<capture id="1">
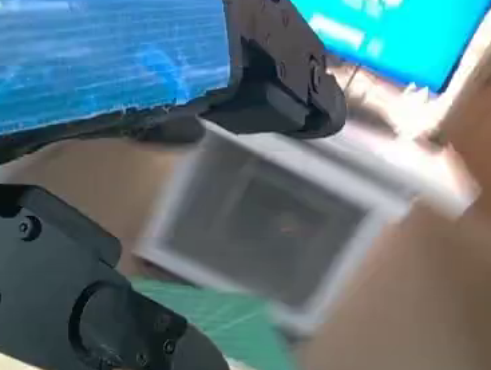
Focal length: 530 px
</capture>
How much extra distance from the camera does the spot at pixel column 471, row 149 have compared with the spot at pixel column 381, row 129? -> 233 centimeters
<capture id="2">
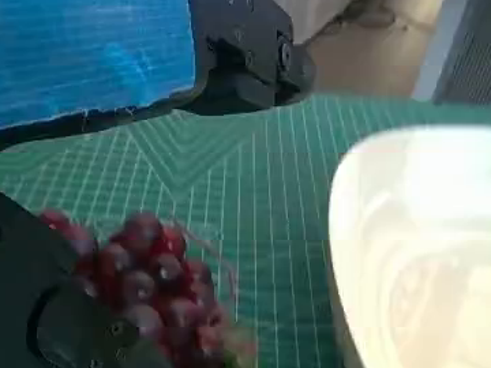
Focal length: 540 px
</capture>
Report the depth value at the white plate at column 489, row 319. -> 28 centimeters
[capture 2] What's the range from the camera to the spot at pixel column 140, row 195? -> 33 centimeters
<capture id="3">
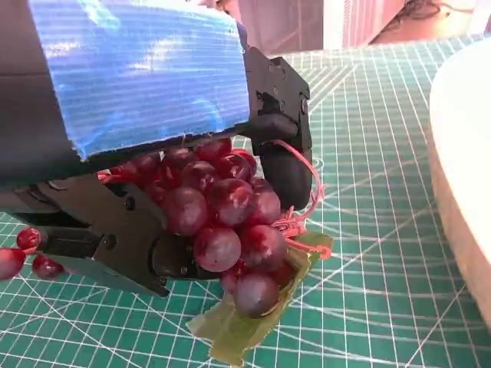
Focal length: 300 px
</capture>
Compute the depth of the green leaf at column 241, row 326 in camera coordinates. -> 13 centimeters
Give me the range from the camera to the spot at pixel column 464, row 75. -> 16 centimeters
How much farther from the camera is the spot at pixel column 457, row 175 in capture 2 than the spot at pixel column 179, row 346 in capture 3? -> 18 centimeters
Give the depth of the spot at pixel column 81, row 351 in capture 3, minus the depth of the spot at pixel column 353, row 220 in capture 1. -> -137 centimeters
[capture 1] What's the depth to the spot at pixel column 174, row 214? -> 155 centimeters
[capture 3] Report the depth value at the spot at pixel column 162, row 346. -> 14 centimeters
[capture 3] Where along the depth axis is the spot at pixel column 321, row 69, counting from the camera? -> 30 centimeters
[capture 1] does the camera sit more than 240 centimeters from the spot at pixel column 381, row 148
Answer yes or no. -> no
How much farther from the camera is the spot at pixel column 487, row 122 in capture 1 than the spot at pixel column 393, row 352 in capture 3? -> 344 centimeters
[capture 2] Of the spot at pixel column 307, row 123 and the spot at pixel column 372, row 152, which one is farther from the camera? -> the spot at pixel column 307, row 123
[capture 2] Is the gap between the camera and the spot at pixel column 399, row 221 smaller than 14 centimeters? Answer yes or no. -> no
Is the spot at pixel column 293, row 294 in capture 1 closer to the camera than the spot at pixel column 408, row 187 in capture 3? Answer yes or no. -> no
